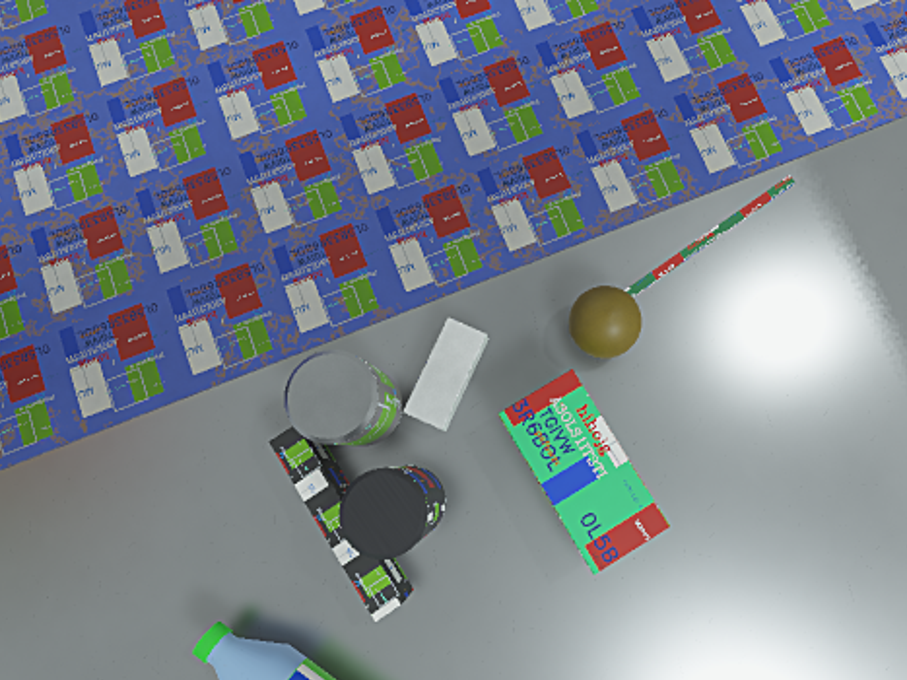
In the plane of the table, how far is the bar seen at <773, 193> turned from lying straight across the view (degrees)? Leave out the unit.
34
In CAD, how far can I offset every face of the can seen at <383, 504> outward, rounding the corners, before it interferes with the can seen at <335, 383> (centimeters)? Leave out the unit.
3
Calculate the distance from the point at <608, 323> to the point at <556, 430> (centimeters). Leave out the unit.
10
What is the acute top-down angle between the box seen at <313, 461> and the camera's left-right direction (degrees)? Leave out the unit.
57
